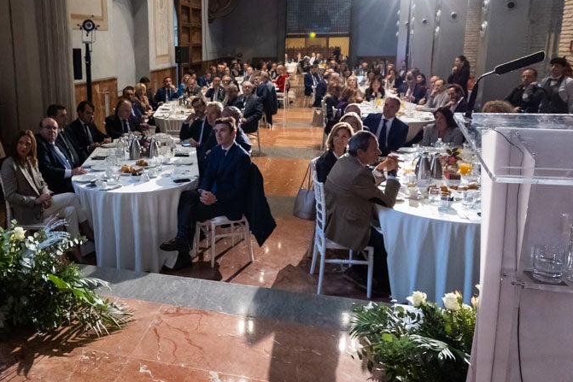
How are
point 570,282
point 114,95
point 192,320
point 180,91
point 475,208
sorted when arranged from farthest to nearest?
point 180,91
point 114,95
point 475,208
point 192,320
point 570,282

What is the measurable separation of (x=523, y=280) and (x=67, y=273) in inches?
89.3

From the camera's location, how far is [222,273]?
4323 millimetres

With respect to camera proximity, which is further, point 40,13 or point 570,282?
point 40,13

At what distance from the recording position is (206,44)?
54.0 feet

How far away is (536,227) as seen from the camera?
6.00 ft

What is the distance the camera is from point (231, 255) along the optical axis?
467 centimetres

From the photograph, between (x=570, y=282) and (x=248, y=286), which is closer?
(x=570, y=282)

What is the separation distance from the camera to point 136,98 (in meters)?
7.71

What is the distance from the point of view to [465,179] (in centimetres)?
436

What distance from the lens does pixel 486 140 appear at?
1.80 m

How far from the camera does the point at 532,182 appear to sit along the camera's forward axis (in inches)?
61.7

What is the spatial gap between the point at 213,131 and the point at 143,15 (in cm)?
639

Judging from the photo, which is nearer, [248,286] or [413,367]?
[413,367]

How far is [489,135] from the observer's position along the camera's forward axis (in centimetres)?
177

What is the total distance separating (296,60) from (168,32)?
10.1 metres

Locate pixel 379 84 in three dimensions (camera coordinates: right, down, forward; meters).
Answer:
(1.85, -2.27, 10.35)

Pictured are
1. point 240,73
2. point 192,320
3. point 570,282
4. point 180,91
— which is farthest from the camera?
point 240,73

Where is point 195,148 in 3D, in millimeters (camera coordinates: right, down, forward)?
(-1096, -513, 5546)

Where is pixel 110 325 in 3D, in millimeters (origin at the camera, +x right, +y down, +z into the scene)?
(-1036, 778, 2731)

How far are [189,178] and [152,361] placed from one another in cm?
204

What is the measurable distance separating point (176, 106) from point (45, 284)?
21.8ft

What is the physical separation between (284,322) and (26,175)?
2.61m
